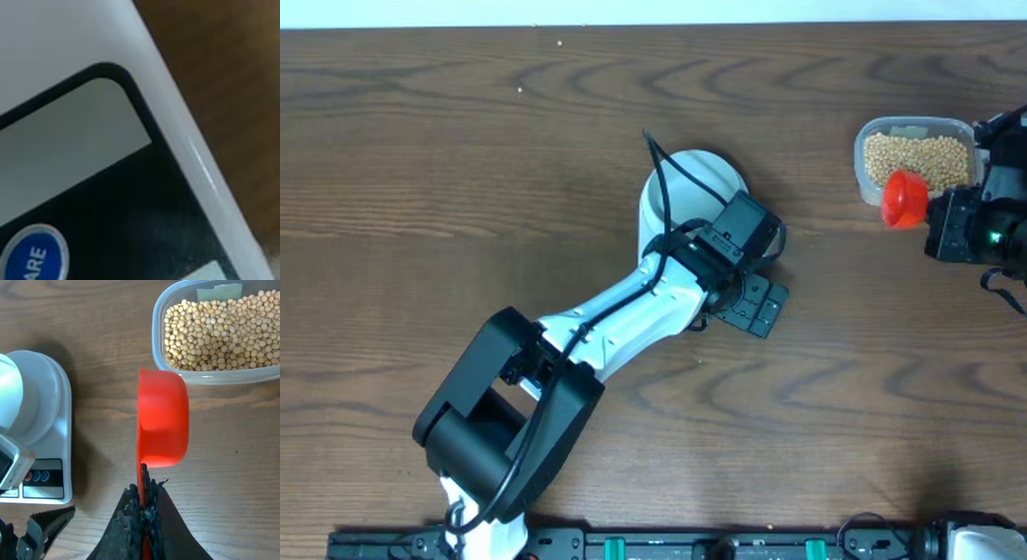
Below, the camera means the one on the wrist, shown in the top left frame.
Query: For this image, is the camera closer to point (238, 169) or not, when compared with point (140, 86)? Format: JSON
Result: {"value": false}
Query: Quick check: how far is point (140, 86) from point (136, 125)? Give it in cm. Format: JSON
Result: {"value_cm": 0.6}
Query: how far away is point (101, 262) from the camera in this shot
Give it in cm. Format: JSON
Result: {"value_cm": 10.0}
